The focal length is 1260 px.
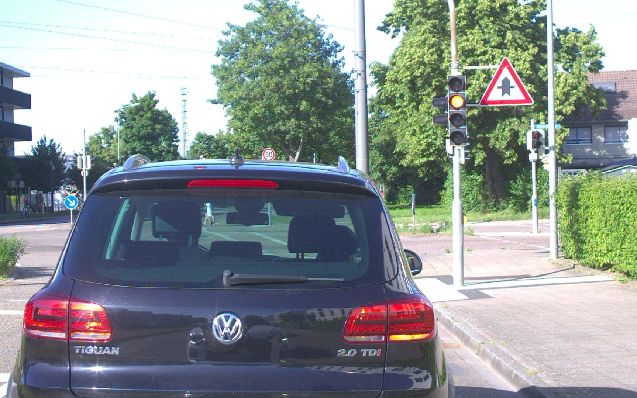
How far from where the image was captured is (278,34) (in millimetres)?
69115

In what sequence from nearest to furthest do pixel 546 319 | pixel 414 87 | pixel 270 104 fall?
pixel 546 319 < pixel 414 87 < pixel 270 104

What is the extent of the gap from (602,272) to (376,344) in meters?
16.5

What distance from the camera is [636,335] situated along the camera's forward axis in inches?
488

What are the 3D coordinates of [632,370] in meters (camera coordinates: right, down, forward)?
(2.48, 1.35, 10.01)

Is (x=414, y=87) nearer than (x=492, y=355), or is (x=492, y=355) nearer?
(x=492, y=355)

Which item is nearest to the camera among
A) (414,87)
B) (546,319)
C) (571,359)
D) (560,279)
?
(571,359)

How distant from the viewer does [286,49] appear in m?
66.0

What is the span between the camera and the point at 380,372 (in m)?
4.68

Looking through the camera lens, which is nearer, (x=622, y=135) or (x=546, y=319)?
(x=546, y=319)

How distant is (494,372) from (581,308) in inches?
168

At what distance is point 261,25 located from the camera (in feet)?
225

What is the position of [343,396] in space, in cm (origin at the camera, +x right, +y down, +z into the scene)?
(9, 72, 466)

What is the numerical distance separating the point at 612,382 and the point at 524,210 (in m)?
41.4

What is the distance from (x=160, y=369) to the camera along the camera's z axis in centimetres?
469

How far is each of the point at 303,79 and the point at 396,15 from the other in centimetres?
1341

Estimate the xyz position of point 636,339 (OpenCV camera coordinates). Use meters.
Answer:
(3.03, 1.33, 12.07)

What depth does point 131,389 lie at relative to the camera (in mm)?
4661

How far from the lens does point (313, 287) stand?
479 cm

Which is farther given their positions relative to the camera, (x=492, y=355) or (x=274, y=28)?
(x=274, y=28)

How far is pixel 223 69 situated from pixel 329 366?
66.1 m

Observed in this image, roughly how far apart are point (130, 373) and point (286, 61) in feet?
206

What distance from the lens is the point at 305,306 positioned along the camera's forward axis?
4703 mm
